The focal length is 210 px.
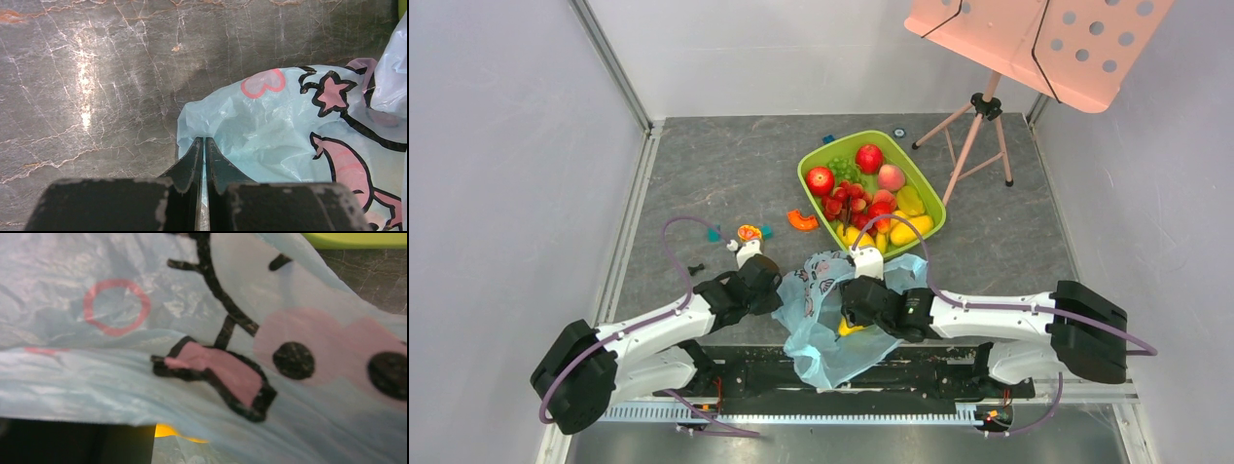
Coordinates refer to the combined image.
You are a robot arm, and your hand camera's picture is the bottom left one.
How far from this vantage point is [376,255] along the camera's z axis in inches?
6.33

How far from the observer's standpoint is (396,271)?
0.160 meters

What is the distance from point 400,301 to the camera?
16.2 cm

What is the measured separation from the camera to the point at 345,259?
0.539ft

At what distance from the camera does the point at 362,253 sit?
162 mm

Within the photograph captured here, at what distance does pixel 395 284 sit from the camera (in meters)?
0.161
